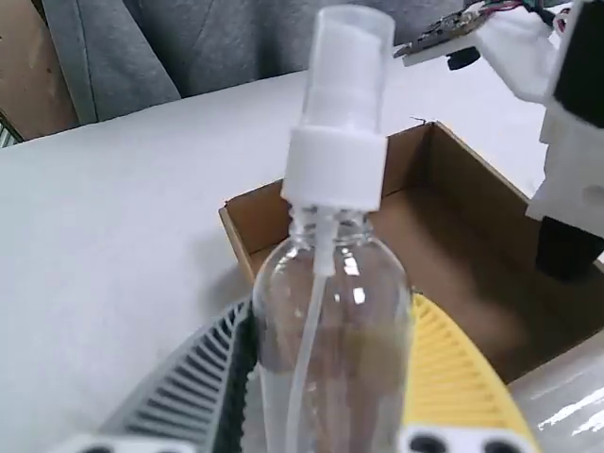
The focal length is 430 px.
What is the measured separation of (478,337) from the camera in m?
0.249

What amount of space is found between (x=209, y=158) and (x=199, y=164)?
1.0 cm

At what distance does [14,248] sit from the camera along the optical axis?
12.90 inches

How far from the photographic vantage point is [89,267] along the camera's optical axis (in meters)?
0.311

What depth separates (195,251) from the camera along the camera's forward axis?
1.024ft

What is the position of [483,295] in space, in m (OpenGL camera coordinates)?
(0.117, -0.045, -0.265)

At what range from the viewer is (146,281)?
11.83 inches

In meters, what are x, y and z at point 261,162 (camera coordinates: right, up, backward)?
(-0.026, 0.050, -0.360)

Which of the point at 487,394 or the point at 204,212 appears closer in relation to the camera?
the point at 487,394

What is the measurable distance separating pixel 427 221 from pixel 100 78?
0.315m

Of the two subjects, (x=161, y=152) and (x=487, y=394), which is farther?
(x=161, y=152)

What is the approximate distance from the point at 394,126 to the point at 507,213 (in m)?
0.140

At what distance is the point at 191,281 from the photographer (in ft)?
0.976

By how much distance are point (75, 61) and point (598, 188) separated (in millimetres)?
401

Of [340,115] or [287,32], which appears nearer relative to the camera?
[340,115]

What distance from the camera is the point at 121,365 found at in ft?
0.878

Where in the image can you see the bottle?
(330, 312)

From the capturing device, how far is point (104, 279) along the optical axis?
304 mm
